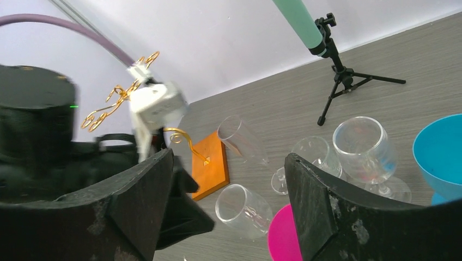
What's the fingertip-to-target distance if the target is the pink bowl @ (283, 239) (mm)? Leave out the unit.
193

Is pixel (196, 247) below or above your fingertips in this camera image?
below

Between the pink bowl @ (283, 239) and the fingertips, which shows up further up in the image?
the fingertips

